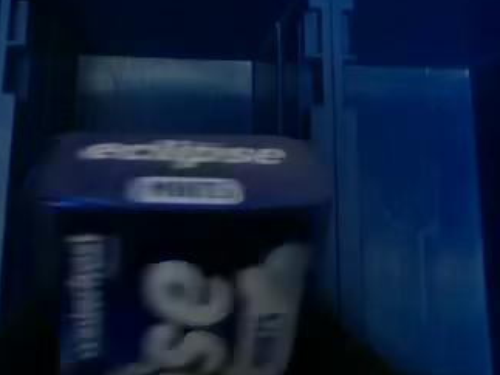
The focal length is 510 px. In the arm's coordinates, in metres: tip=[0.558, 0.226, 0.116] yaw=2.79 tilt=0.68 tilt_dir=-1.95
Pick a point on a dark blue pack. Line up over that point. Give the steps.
Dark blue pack: at (171, 261)
Spot straight below the gripper: (183, 281)
Offset right in the picture ~ -0.002 m
Offset up in the picture ~ 0.006 m
Picture right, in the arm's axes = (cos(yaw), sin(yaw)) = (cos(2.79), sin(2.79)) = (-0.939, 0.344)
Picture up, in the arm's axes = (-sin(yaw), cos(yaw)) = (-0.344, -0.939)
Move = offset right * picture right + offset up * picture up = -0.002 * (-0.939, 0.344) + 0.006 * (-0.344, -0.939) = (0.000, -0.006) m
New position = tip + move = (0.558, 0.226) + (0.000, -0.006) = (0.558, 0.220) m
Distance to move = sqrt(0.000**2 + (-0.006)**2) = 0.006 m
Lined up already (within 0.02 m)? 0.006 < 0.02, so yes
